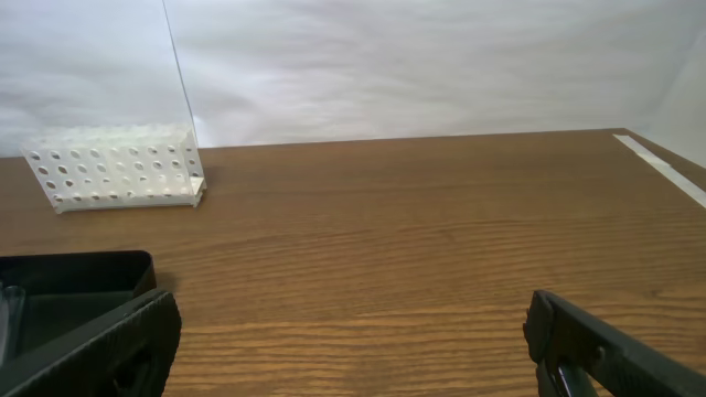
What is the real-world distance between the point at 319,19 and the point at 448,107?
10.01 inches

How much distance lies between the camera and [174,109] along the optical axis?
0.582 m

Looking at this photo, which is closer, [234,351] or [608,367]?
[608,367]

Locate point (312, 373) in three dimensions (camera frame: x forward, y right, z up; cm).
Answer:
(26.8, -2.9, -12.8)

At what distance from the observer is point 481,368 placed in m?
0.270

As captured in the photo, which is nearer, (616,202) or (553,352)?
(553,352)

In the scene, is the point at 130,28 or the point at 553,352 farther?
the point at 130,28

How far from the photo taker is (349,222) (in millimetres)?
433

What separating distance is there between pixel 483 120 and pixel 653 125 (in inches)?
12.60

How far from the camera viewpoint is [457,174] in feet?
1.731

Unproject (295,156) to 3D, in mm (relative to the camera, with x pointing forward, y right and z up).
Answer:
(590, -91, 75)

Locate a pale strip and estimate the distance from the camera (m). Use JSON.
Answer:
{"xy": [660, 163], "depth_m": 0.548}

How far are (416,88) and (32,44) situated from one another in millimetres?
571

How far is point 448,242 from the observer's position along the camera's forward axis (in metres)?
0.397

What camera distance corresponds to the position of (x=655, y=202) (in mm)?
457

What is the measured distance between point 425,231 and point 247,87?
0.365 metres

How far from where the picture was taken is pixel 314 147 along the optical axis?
24.35 inches

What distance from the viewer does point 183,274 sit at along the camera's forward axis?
361 millimetres
